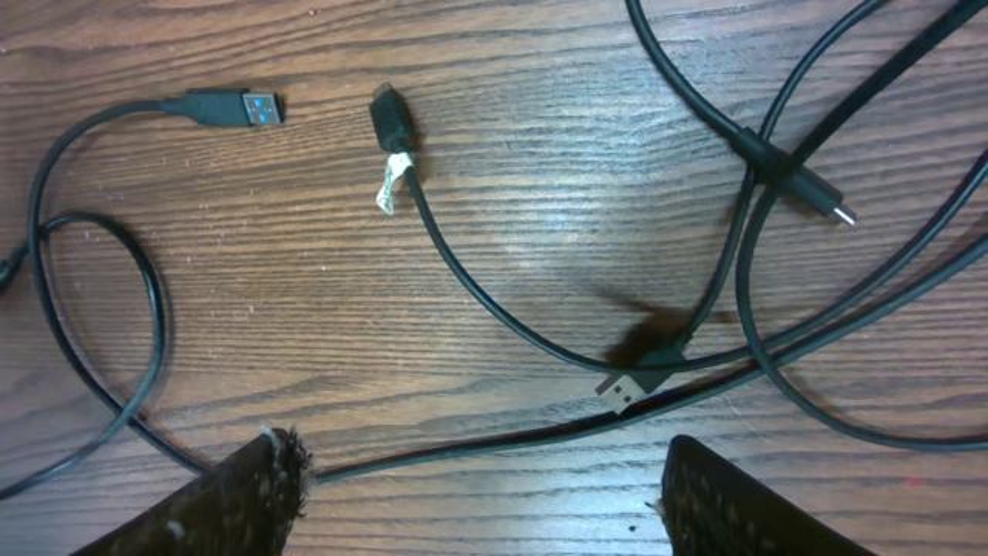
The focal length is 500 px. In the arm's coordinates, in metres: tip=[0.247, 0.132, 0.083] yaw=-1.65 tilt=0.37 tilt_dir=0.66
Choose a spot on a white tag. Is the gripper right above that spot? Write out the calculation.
White tag: at (399, 161)
Where the gripper would land: (555, 331)
Error right in the image ~ -0.053 m
Error up in the image ~ 0.060 m
Image right, in the arm's axes = (cos(yaw), sin(yaw)) = (cos(-1.65), sin(-1.65)) = (-0.079, -0.997)
Image up, in the arm's axes = (-sin(yaw), cos(yaw)) = (0.997, -0.079)
Move = error right * image right + error up * image up = -0.053 * (-0.079, -0.997) + 0.060 * (0.997, -0.079) = (0.064, 0.048) m
Target = tip + move = (0.247, 0.132) + (0.064, 0.048) = (0.311, 0.180) m
Length of the move = sqrt(0.064**2 + 0.048**2) = 0.080 m
Lined up (within 0.02 m)? 0.080 >= 0.02, so no
